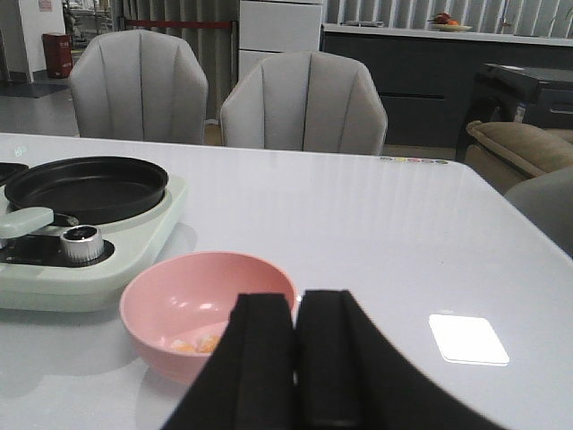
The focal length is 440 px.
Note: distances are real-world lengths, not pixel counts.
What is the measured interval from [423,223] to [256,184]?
26.8 cm

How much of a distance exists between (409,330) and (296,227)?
0.22 m

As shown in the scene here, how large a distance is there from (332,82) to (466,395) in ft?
3.56

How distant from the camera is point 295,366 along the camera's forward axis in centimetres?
9.0

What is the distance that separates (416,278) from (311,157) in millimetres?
435

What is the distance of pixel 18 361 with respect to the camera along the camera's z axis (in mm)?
346

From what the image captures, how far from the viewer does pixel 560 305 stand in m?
0.46

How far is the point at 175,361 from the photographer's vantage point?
0.934ft

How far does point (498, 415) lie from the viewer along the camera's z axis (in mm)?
326

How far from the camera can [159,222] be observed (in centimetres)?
44.9

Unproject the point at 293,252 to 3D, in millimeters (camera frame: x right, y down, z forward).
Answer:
(11, 57, 526)

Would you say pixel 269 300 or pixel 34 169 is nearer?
pixel 269 300

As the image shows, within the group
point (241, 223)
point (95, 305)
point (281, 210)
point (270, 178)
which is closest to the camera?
point (95, 305)

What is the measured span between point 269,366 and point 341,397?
0.01m

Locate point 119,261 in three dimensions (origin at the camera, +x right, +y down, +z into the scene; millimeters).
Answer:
(-140, 48, 376)

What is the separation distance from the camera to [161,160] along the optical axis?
80.3 cm

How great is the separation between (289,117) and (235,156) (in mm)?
522

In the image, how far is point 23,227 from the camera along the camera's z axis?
0.35 meters

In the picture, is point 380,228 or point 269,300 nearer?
point 269,300

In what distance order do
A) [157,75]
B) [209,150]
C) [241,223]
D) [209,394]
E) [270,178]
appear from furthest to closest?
[157,75] → [209,150] → [270,178] → [241,223] → [209,394]

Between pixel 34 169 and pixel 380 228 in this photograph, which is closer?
pixel 34 169

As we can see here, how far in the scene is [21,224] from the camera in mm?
347

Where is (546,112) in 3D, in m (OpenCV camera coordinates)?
(0.954, -0.335, 1.617)
